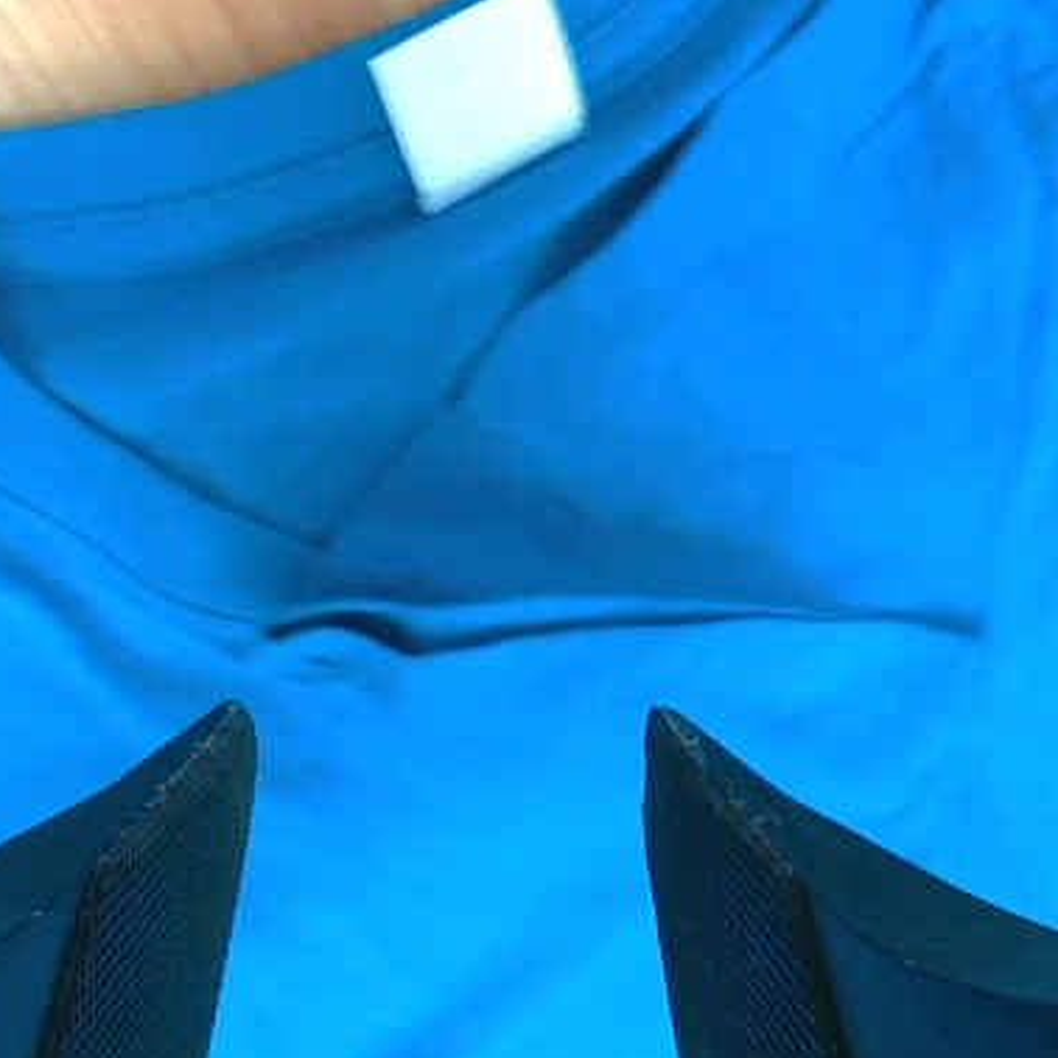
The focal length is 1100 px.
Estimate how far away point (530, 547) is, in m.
0.20
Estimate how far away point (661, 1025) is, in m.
0.30
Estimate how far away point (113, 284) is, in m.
0.15
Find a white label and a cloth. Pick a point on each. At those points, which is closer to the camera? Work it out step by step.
White label: at (480, 90), depth ≈ 14.8 cm
Cloth: at (785, 418), depth ≈ 19.9 cm
Compare the depths: 14.8 < 19.9
Answer: white label
